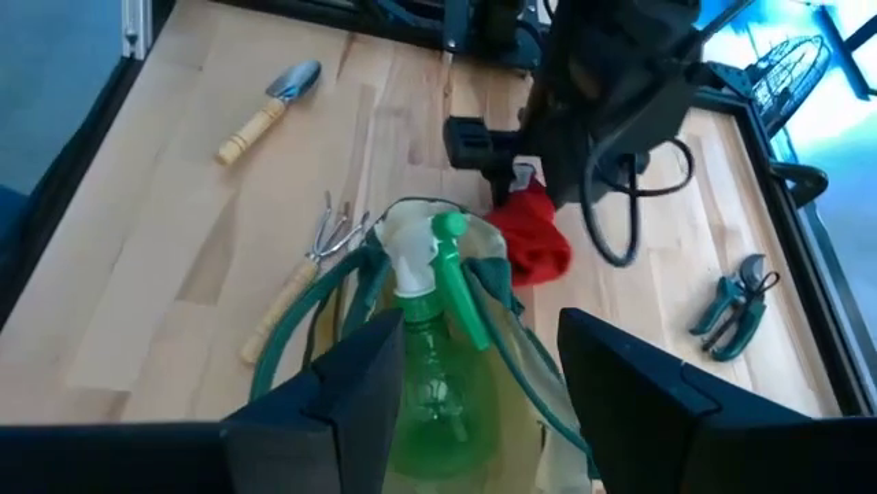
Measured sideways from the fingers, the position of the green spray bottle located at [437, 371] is 16 millimetres left.
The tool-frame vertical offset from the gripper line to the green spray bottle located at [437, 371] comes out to 95 millimetres down.
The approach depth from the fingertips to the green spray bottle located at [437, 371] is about 111 millimetres.
